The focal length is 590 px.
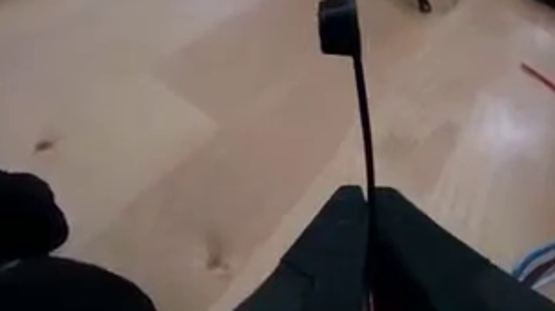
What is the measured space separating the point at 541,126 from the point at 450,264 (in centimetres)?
29.1

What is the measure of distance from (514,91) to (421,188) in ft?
0.448

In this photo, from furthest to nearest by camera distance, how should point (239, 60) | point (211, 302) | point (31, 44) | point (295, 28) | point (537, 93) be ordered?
point (537, 93) > point (295, 28) > point (239, 60) > point (31, 44) > point (211, 302)

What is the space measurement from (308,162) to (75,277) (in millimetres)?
134

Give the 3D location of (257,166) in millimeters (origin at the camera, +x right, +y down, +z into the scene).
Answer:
(-7, 4, 233)

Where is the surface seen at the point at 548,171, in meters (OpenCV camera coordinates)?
(0.142, 0.009, 0.301)

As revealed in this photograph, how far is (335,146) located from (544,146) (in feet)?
0.447

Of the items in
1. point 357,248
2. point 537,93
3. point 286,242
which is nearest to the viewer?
point 357,248

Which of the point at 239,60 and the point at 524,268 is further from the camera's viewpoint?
the point at 239,60

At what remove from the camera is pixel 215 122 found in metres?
0.243

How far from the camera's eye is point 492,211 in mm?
261

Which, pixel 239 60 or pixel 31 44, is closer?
pixel 31 44

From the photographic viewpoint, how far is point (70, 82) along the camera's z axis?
0.761 feet

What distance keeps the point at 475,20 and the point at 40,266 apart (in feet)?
1.193

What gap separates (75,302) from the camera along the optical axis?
4.78 inches

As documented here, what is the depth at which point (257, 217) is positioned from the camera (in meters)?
0.214

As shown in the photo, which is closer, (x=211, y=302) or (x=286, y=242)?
(x=211, y=302)

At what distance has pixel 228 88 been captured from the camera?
26.2 cm

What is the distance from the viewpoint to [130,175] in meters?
0.209

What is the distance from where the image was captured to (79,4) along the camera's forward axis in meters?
0.270

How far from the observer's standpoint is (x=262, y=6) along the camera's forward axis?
12.71 inches

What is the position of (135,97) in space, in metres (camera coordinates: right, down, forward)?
(-0.056, -0.024, 0.239)

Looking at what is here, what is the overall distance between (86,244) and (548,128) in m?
0.264
